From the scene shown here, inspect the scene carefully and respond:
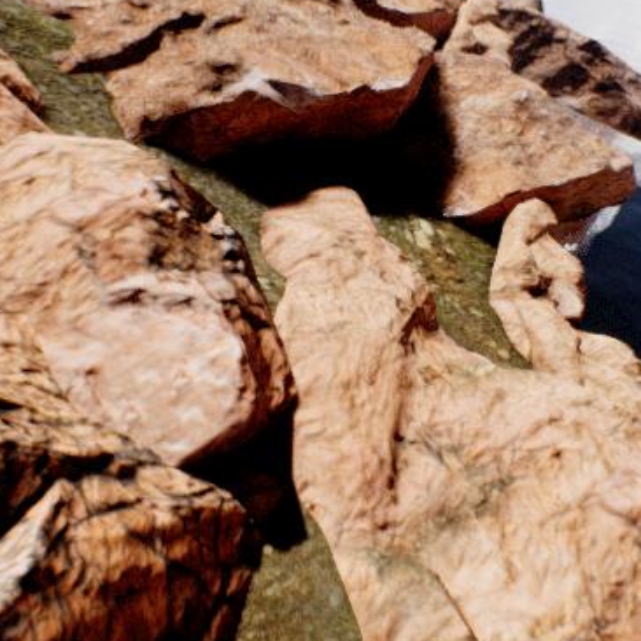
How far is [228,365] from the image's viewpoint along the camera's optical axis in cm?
2098

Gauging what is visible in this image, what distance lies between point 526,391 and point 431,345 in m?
5.81

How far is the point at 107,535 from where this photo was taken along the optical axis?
15.5 metres

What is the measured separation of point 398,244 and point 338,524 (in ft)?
77.4

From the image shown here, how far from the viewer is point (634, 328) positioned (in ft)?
153

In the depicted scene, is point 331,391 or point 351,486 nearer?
point 351,486

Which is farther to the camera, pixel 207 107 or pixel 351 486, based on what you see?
pixel 207 107

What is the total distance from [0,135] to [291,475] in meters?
21.3

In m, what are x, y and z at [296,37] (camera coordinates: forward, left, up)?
(46.59, 2.09, 24.93)

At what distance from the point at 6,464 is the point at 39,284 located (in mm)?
9617

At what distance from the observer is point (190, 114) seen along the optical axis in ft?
119

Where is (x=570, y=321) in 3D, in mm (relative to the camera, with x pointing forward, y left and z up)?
(43505, -20039, -9)

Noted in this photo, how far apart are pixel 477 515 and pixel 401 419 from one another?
5232 mm

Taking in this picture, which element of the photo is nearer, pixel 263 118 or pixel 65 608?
pixel 65 608

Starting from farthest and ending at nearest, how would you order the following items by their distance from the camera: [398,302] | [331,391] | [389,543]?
[398,302] → [331,391] → [389,543]

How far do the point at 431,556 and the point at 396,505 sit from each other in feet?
7.52

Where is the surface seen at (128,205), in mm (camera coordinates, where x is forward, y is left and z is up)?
(23142, 7648, 4761)

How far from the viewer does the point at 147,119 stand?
35.7 m

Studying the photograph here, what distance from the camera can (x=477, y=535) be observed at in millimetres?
23996

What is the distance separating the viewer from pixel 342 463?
24283 millimetres

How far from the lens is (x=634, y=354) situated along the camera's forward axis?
44401 millimetres

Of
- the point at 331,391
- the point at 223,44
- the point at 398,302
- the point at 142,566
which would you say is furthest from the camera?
the point at 223,44

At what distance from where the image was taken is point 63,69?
36640 millimetres
